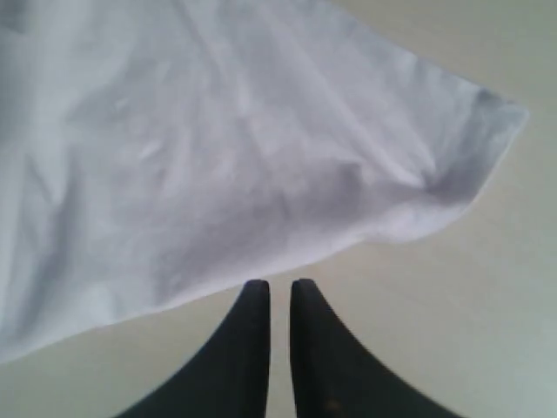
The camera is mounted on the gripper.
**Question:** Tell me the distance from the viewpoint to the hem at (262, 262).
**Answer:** 229 millimetres

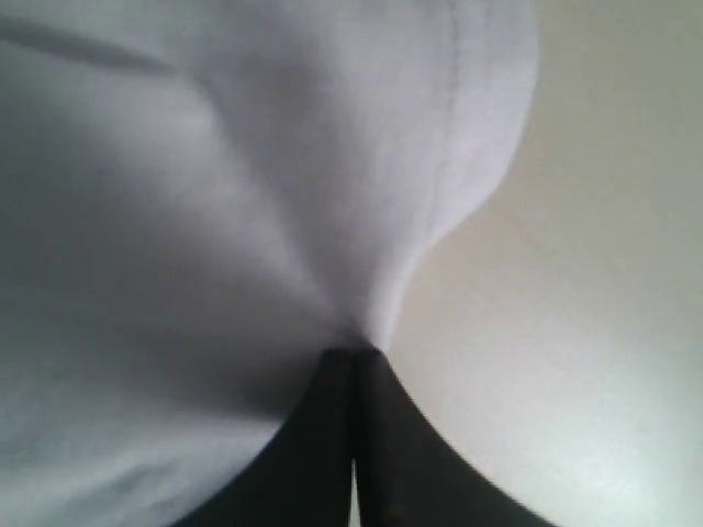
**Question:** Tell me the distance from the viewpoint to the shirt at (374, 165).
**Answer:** 118 millimetres

